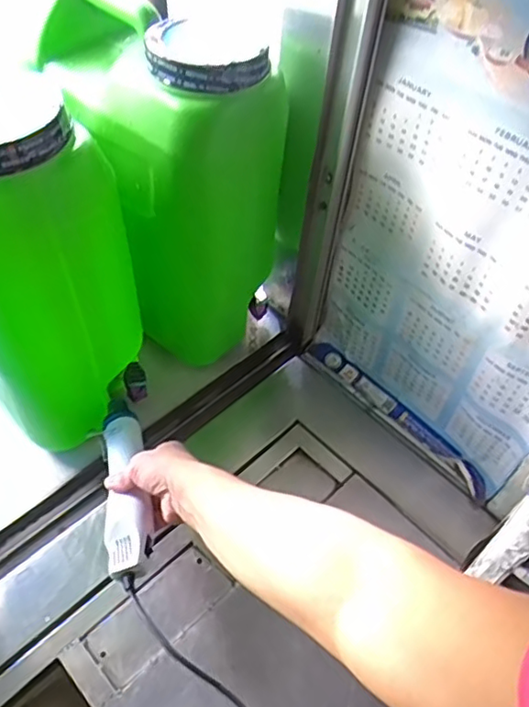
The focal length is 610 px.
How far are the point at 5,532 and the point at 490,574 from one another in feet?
1.780

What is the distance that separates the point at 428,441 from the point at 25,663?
1.785 feet

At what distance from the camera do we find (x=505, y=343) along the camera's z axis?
0.639m

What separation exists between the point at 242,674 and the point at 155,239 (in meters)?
0.476

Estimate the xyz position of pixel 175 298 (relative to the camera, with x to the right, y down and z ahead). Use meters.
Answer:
(-0.111, -0.068, 0.760)

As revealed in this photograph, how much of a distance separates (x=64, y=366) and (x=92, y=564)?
0.755 ft

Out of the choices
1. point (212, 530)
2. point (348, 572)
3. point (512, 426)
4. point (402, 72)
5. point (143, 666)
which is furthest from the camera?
point (512, 426)

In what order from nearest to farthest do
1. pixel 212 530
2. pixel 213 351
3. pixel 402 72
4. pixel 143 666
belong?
pixel 212 530 → pixel 402 72 → pixel 143 666 → pixel 213 351

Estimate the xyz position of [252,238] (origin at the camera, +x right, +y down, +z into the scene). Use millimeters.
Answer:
(-14, -139, 734)

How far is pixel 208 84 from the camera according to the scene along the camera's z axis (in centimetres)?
56.4

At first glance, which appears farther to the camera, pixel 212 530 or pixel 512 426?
pixel 512 426

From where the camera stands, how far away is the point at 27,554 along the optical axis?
27.73 inches

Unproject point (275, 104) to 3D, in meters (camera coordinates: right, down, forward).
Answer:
(0.011, -0.257, 0.626)

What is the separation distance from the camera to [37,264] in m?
0.538

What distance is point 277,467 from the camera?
787mm

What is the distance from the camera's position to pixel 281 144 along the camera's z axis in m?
0.679

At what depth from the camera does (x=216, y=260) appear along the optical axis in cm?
72.1

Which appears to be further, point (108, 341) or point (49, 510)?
point (49, 510)

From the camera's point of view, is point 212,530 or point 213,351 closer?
point 212,530

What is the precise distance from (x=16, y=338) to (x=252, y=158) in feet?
0.996

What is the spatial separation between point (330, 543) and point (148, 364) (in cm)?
51.5

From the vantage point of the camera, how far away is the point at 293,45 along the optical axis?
0.640 meters

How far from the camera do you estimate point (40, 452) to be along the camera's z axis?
30.84 inches
